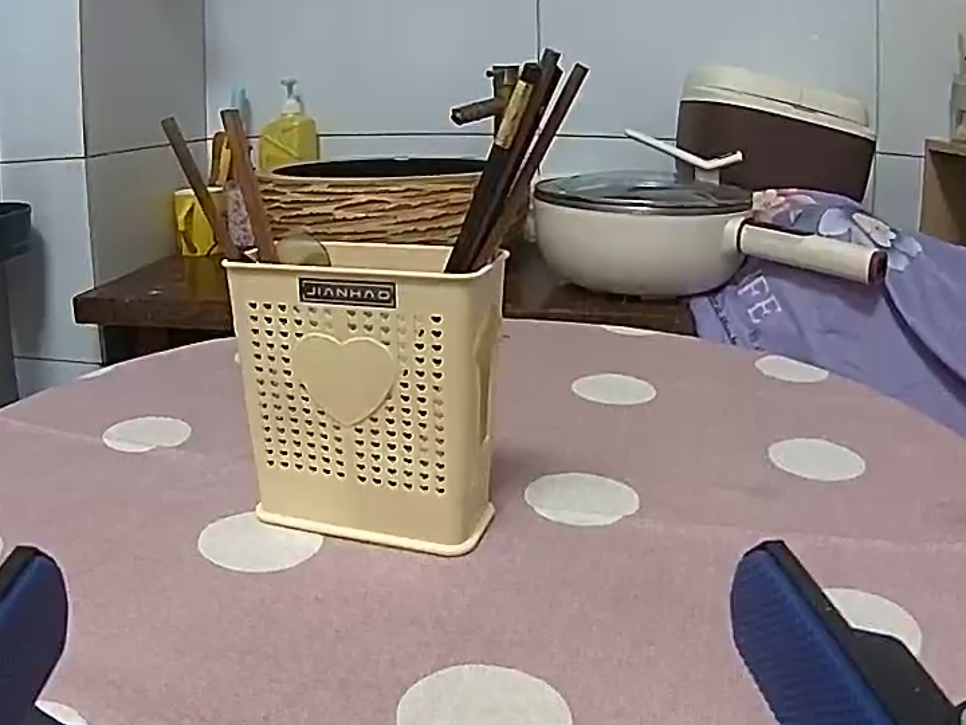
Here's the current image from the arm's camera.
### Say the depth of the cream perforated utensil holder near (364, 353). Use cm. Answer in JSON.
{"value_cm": 42.3}

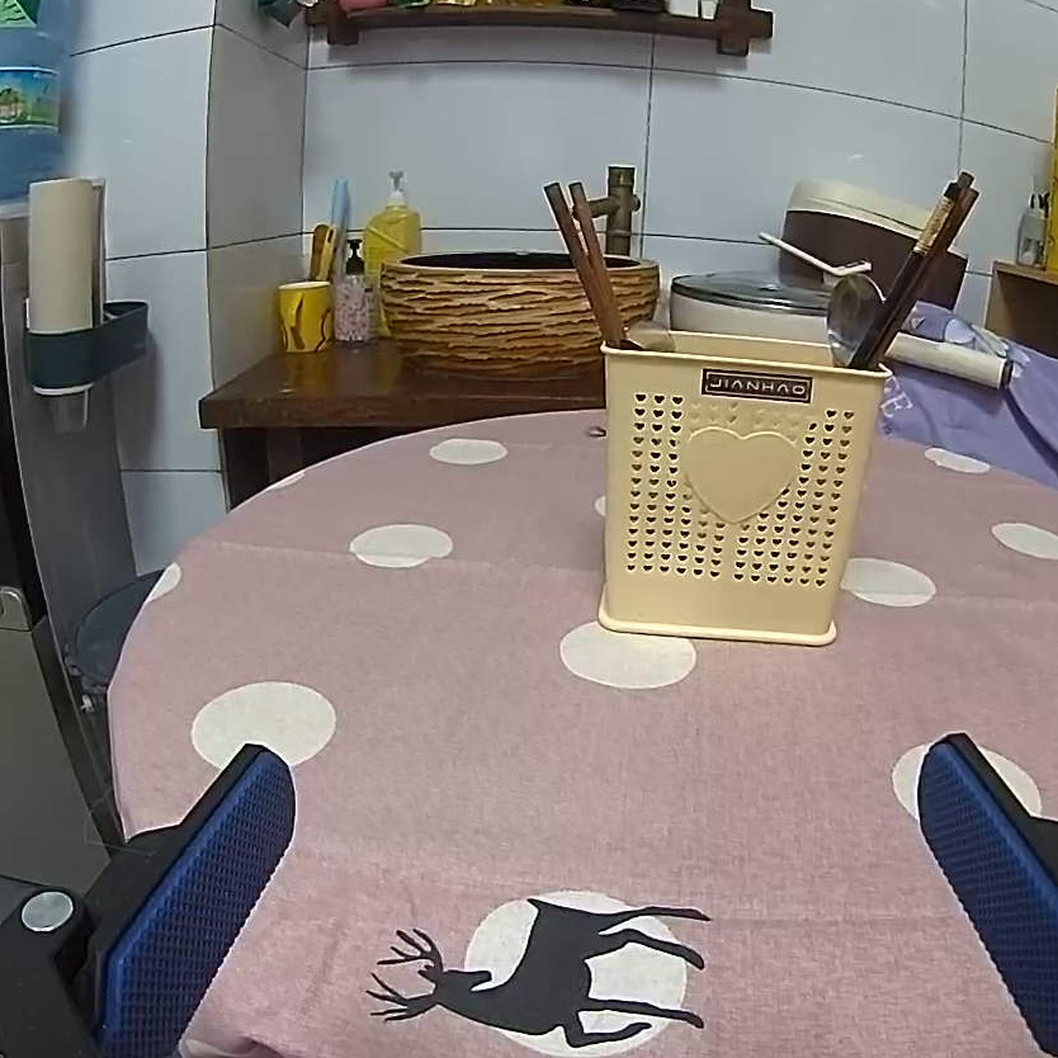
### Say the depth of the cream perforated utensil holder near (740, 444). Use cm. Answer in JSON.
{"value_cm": 38.2}

